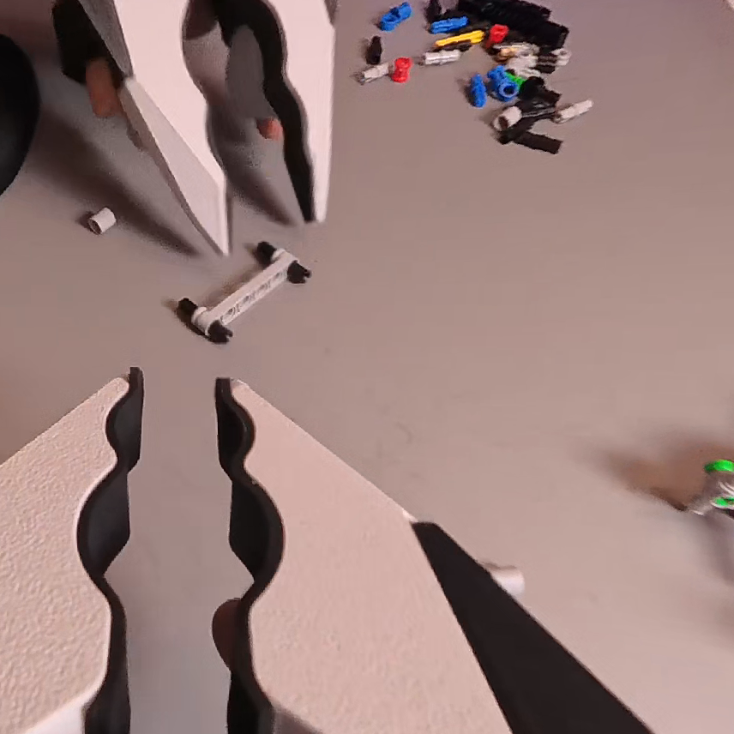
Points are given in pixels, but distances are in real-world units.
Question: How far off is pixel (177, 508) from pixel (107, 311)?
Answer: 84 millimetres

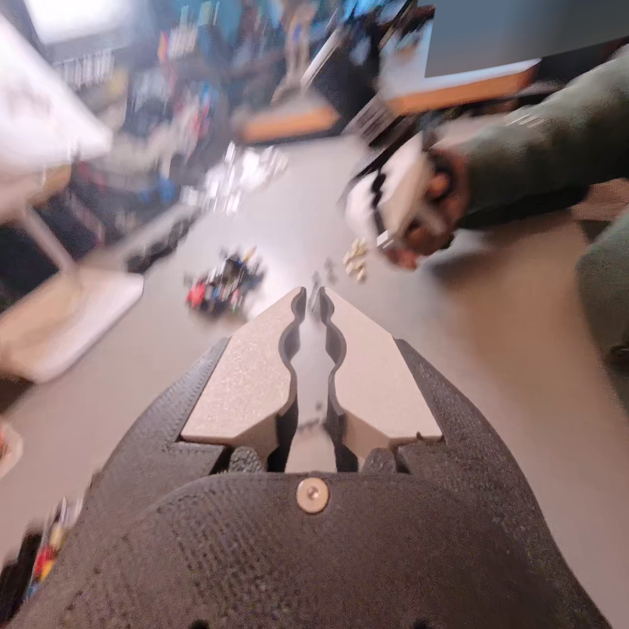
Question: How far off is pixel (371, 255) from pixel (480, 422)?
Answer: 284 millimetres

